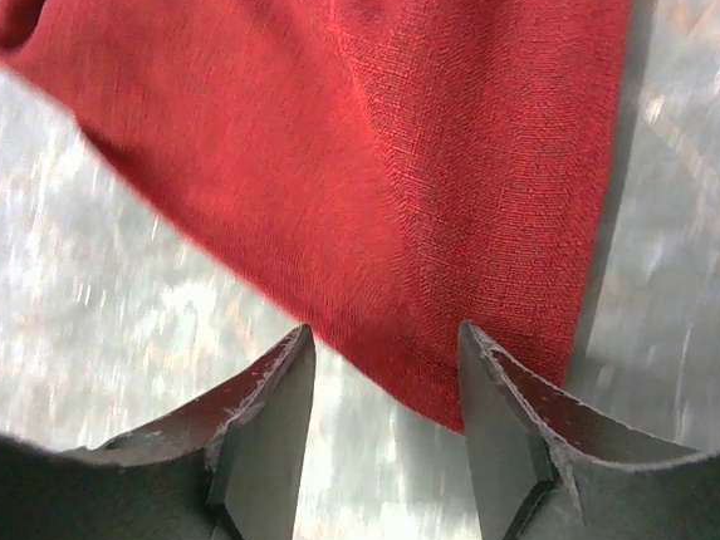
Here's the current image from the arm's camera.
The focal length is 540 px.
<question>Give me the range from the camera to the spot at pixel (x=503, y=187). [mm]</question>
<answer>149 millimetres</answer>
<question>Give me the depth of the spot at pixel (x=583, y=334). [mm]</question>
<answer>135 millimetres</answer>
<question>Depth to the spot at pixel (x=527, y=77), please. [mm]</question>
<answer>148 millimetres</answer>
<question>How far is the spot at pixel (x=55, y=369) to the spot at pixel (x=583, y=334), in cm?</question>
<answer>25.1 centimetres</answer>
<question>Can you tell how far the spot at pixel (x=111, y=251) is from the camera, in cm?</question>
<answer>26.3 centimetres</answer>
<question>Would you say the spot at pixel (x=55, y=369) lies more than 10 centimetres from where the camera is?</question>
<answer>yes</answer>
